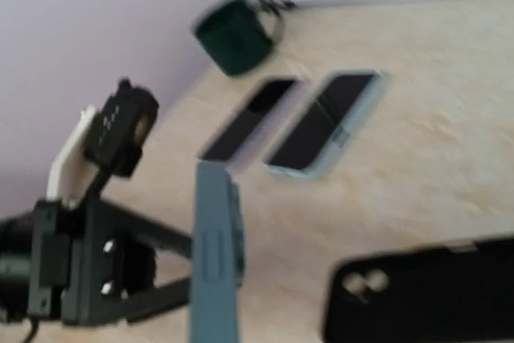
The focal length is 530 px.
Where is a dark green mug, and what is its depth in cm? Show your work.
Pixel: (230, 32)
Opposite edges: (210, 55), (258, 20)
Apparent span = √((258 − 210)² + (55 − 20)²) = 59 px
Actual span ≈ 8.3 cm
Distance from the camera = focal length × actual span ÷ apparent span = 530 × 8.3 ÷ 59 = 74.6 cm
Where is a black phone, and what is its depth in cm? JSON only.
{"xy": [245, 133], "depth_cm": 61.2}
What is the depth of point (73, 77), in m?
0.76
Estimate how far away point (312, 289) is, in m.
0.41
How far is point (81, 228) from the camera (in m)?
0.28
